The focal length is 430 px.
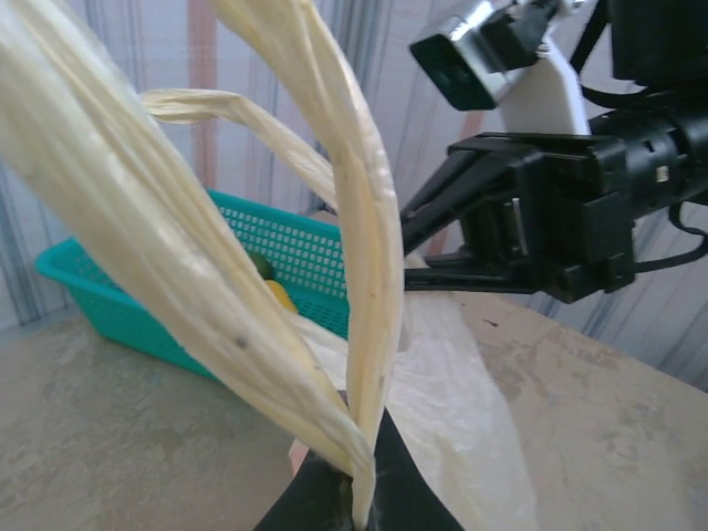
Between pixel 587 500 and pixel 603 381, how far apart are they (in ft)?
0.651

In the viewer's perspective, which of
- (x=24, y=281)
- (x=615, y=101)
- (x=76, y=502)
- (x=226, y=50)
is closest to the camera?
(x=615, y=101)

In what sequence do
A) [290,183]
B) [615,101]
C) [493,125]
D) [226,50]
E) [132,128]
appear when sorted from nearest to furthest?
[132,128] < [615,101] < [226,50] < [493,125] < [290,183]

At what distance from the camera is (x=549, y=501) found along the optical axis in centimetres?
41.2

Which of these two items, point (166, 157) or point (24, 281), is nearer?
point (166, 157)

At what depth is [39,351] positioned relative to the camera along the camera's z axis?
0.469 metres

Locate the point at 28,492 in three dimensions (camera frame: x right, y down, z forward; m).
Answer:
(-0.261, 0.187, 0.348)

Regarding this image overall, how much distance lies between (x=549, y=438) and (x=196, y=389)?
0.391m

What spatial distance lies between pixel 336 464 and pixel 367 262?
0.121 ft

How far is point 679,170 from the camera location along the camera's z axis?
198 millimetres

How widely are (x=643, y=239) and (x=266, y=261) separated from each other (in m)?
0.541

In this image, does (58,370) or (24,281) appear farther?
(24,281)

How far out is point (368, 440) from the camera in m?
0.075

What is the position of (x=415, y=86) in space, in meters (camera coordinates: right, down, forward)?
(0.113, -0.302, 0.738)

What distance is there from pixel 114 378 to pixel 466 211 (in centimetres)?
42.7

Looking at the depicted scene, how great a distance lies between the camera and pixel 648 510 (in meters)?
0.420

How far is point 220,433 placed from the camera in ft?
1.377

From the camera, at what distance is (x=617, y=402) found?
0.541 m

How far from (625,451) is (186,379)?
1.618 ft

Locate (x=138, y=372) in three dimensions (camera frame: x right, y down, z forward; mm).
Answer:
(-229, 119, 465)

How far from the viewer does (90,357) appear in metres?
0.472

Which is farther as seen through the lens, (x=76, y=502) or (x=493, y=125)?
(x=493, y=125)

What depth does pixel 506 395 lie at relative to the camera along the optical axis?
52.0 cm
